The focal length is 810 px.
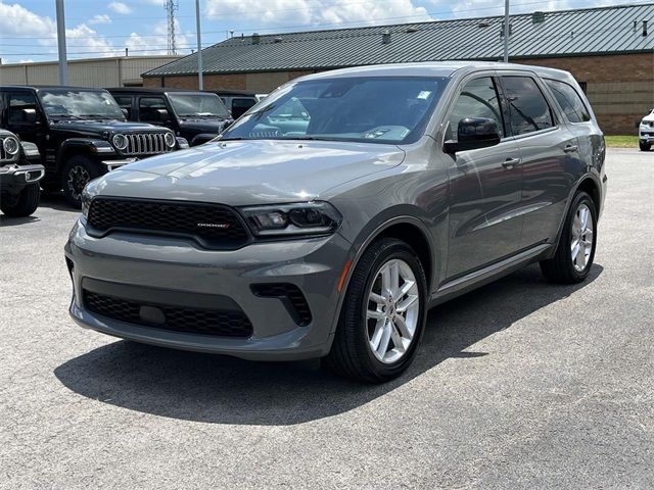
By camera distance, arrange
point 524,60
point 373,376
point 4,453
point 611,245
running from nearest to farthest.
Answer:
point 4,453
point 373,376
point 611,245
point 524,60

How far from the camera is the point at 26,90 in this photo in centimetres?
1323

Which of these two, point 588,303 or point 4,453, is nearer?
point 4,453

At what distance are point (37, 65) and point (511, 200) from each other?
6257 cm

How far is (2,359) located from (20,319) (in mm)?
954

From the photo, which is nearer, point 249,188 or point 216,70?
point 249,188

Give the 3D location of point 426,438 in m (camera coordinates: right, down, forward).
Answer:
(0.46, 0.89, 3.72)

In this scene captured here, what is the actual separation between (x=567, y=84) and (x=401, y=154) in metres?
3.07

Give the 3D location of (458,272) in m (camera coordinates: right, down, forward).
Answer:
(0.83, 0.17, 5.14)

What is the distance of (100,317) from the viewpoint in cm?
445

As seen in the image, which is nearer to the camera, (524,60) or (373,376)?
(373,376)

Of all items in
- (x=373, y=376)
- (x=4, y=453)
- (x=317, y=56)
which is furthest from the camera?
(x=317, y=56)

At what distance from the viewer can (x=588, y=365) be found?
15.6 feet

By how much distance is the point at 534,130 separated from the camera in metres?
6.22

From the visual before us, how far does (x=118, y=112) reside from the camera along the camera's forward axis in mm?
13945

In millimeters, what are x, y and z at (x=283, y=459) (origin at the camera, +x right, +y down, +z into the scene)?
(-188, 929, 3498)

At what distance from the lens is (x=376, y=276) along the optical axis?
4.29 meters

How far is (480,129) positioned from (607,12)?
42.9 m

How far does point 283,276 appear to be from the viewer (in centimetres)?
390

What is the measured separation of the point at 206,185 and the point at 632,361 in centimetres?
273

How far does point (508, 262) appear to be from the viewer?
5.79 metres

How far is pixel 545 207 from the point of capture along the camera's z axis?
20.2ft

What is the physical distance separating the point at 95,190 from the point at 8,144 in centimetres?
652
